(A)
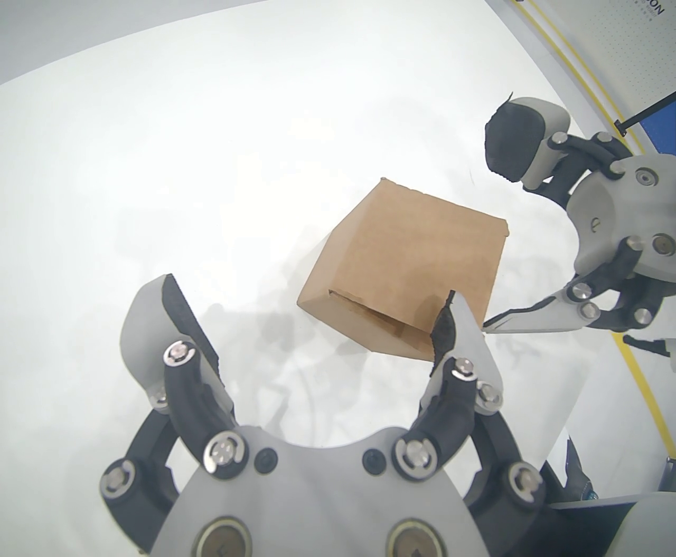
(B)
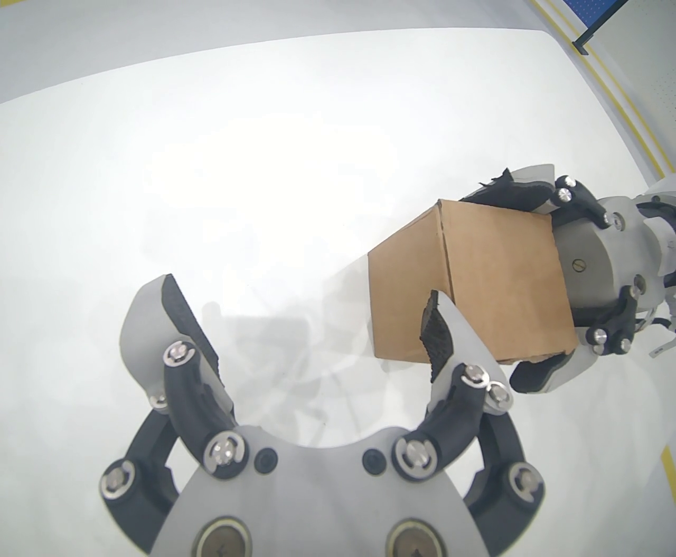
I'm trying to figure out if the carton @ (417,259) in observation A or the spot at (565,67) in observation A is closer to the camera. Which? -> The carton @ (417,259) in observation A.
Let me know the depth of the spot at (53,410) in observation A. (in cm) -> 14.6 centimeters.
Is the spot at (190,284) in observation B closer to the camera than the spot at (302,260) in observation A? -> Yes.
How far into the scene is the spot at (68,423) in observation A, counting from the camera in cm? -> 14.7 centimeters.
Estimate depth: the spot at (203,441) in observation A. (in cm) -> 6.2 centimeters.
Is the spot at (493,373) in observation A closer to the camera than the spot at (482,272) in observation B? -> Yes.
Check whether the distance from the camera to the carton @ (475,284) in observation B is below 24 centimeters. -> Yes.
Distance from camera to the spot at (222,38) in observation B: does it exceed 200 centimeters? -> No.
